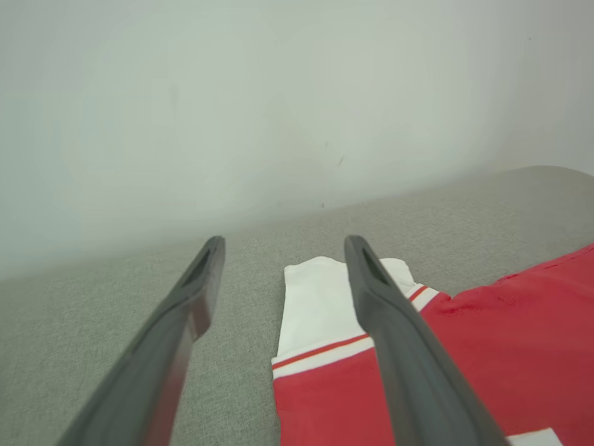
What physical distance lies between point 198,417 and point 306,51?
0.433 meters

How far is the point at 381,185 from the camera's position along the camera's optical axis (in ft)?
1.993

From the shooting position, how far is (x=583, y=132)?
0.776 metres

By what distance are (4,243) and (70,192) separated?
121mm

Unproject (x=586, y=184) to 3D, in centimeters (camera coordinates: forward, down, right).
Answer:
(52.5, -6.6, 49.7)

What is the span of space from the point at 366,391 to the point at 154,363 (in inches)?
7.25

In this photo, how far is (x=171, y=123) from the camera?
392 millimetres

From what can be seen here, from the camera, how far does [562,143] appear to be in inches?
29.93

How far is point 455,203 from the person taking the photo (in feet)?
1.427

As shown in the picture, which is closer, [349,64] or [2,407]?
[2,407]

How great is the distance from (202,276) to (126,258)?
0.945 ft

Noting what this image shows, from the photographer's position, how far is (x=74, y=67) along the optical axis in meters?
0.317

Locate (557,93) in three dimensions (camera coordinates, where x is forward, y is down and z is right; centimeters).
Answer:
(65.8, -28.3, 56.9)

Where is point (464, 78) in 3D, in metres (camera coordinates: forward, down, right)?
(0.545, -0.260, 0.300)

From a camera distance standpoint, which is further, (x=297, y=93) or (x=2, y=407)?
(x=297, y=93)

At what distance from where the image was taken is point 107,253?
0.449m

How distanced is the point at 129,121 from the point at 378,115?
1.271 ft

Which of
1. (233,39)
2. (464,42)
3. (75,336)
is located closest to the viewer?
(75,336)

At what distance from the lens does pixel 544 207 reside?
43.7 centimetres

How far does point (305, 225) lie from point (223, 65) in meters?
0.234

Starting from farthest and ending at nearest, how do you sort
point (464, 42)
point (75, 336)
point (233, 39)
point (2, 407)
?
point (464, 42)
point (233, 39)
point (75, 336)
point (2, 407)

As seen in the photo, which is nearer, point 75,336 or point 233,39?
point 75,336

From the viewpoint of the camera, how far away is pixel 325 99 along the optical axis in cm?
46.3
